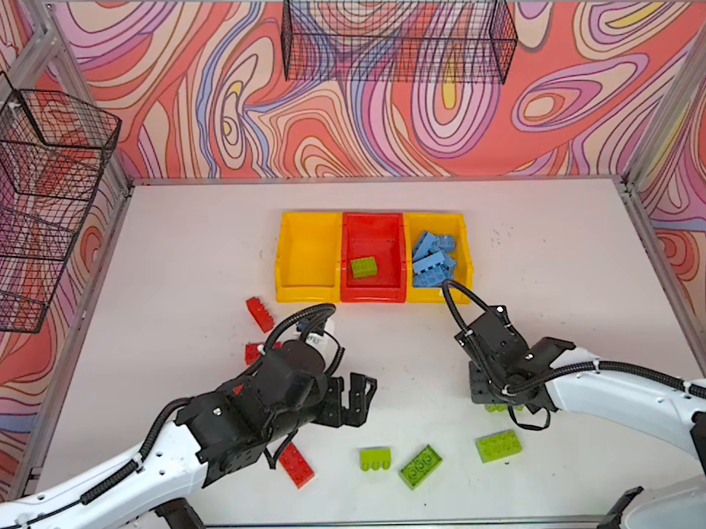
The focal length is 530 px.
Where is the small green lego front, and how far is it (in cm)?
(369, 460), 81.9 cm
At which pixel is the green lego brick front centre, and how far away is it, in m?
(424, 465), 0.818 m
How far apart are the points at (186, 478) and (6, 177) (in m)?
0.57
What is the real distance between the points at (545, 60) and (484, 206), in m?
0.33
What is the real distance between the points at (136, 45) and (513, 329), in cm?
86.2
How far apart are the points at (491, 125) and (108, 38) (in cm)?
80.0
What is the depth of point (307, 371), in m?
0.59
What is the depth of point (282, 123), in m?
1.17
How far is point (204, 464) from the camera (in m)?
0.53
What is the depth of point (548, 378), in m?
0.61
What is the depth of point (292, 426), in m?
0.64
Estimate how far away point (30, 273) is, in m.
0.77
